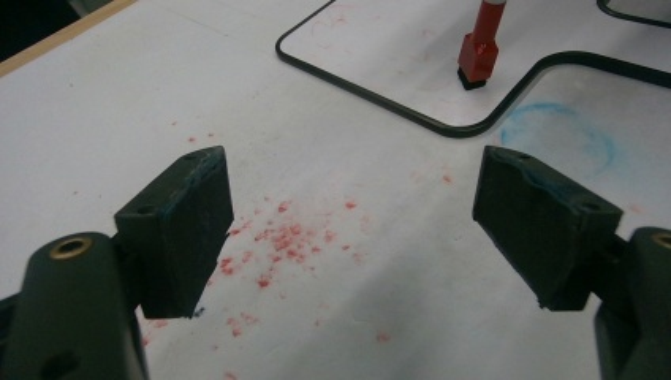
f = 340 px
Q1. Tell me how far into the scene the whiteboard located at 380,54 sits, measured from the camera.
A1. 0.212 m.

Q2. Tell me how far into the scene the spot at pixel 170,293 sits, measured from the camera.
A2. 0.076 m.

Q3. Tell me how far into the scene the spot at pixel 314,338 sits, measured from the camera.
A3. 0.129 m.

Q4. Tell me how far into the scene the spot at pixel 432,342 sits, measured from the camera.
A4. 0.120 m.

Q5. Tell me how far into the scene the spot at pixel 247,241 sits, measured from the camera.
A5. 0.158 m.

Q6. Tell me how far into the scene the spot at pixel 564,15 sits, measured from the camera.
A6. 0.200 m.

Q7. does the spot at pixel 168,352 sit closer to the lens than the spot at pixel 159,41 does
A7. Yes.

Q8. Estimate the real-world distance between the whiteboard located at 380,54 and the spot at pixel 159,41.
A8. 0.197 m.

